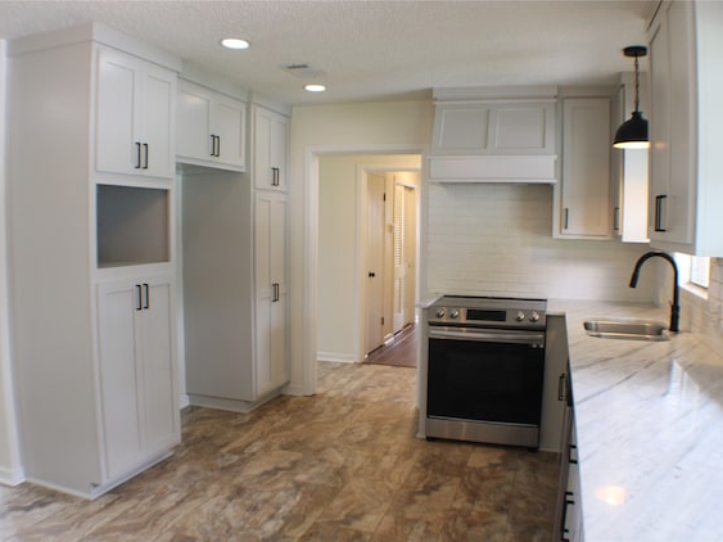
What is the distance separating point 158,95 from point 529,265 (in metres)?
2.77

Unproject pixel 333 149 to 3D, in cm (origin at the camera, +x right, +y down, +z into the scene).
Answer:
(-23, -98, 466)

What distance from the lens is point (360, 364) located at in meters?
6.07

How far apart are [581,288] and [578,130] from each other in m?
1.11

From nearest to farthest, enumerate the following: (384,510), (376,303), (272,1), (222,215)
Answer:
(272,1), (384,510), (222,215), (376,303)

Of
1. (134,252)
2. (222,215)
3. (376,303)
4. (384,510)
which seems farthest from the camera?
(376,303)

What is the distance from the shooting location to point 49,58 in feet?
9.51

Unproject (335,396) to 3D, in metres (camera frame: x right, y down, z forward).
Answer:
(-0.22, 1.06, 4.91)

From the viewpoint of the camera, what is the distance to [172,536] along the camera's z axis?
2678 millimetres

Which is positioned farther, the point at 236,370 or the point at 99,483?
the point at 236,370

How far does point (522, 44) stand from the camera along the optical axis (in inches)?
121

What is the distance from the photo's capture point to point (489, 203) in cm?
433

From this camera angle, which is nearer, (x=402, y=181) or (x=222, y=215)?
(x=222, y=215)

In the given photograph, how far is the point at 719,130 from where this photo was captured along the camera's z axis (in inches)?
68.0

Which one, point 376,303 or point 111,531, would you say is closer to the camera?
point 111,531

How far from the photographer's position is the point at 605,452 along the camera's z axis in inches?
56.6

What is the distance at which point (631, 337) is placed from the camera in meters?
3.20

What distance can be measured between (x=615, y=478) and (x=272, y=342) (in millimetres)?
3539

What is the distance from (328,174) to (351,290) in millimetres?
1251

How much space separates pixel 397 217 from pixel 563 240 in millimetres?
3317

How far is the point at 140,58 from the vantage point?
308 cm

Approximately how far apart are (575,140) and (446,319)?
149 centimetres

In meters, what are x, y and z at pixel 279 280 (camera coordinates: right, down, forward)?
(-0.67, 0.08, 4.68)
